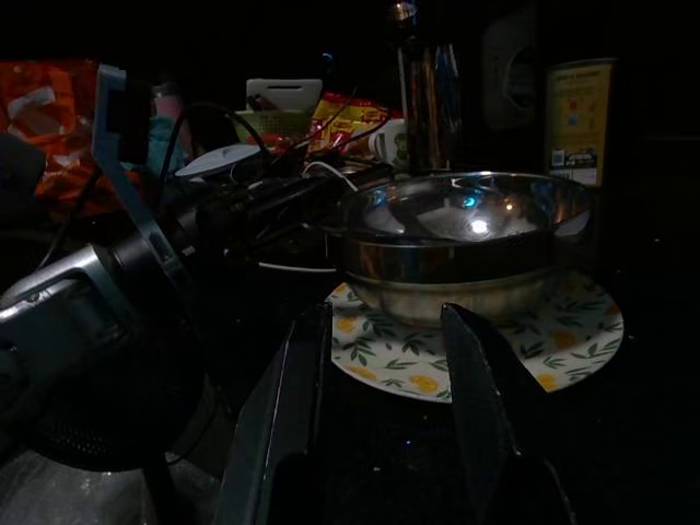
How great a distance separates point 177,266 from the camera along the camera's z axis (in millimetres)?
235

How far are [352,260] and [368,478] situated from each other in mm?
111

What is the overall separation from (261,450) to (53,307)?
0.636 ft

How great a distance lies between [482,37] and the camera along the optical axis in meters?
0.467

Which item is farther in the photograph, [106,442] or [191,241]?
[106,442]

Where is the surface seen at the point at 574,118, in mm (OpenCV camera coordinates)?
(254, -155, 510)

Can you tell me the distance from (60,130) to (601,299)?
3.496 ft

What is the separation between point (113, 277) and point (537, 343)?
0.229 meters

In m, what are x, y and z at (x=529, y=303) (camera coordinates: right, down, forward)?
(0.095, 0.027, 0.240)

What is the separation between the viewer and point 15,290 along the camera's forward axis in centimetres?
21.7

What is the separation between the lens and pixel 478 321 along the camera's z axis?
98 mm

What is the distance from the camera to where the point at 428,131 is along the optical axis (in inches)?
20.49

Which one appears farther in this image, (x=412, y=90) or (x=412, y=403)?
(x=412, y=90)

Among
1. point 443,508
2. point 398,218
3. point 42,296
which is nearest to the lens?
point 443,508

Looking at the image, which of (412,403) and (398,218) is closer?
(412,403)

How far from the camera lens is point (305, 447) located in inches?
2.57

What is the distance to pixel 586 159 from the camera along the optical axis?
51.8cm

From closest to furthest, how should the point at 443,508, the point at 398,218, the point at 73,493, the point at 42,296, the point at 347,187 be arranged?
1. the point at 443,508
2. the point at 42,296
3. the point at 398,218
4. the point at 347,187
5. the point at 73,493

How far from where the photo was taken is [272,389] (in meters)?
0.077

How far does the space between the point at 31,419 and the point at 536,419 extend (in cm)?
24.3

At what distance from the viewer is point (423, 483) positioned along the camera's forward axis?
0.178m

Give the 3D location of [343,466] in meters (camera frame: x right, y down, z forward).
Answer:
(-0.004, 0.093, 0.194)

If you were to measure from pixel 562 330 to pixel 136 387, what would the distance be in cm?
52.0
